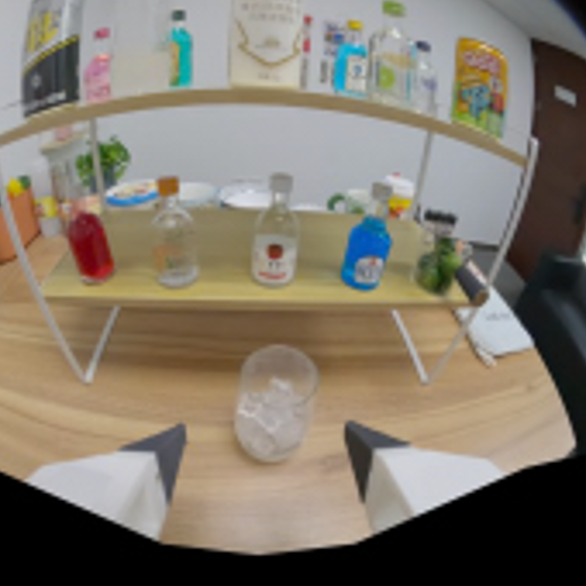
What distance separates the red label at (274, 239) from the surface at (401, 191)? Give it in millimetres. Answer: 544
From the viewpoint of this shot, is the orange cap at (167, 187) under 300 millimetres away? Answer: yes
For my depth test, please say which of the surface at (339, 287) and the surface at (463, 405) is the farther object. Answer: surface at (463, 405)
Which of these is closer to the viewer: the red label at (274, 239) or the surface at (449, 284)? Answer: red label at (274, 239)
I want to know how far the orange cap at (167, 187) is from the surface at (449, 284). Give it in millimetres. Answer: 280
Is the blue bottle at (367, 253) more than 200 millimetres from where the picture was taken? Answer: yes
